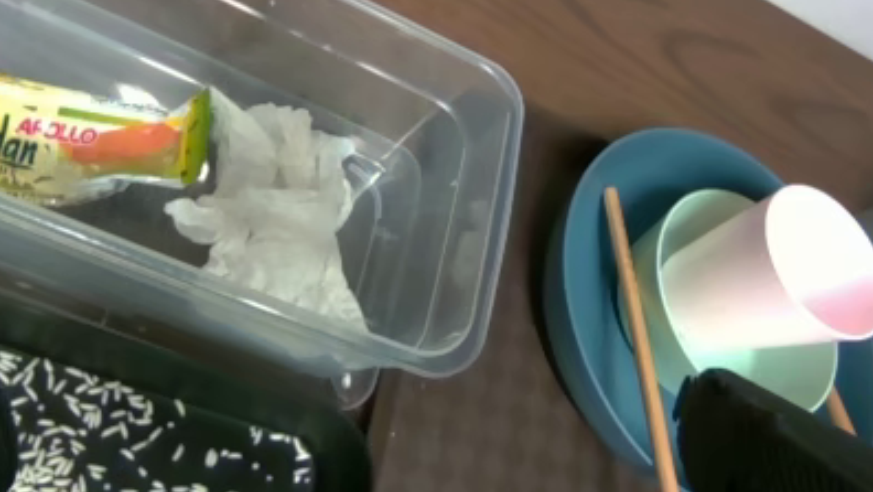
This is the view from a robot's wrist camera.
- With col = 1 - int(2 * x / width), which index would the yellow-green snack wrapper get, column 0 or column 1?
- column 1
- Should a hand pushing the yellow-green snack wrapper toward the gripper rest on its left side, camera's view?
- yes
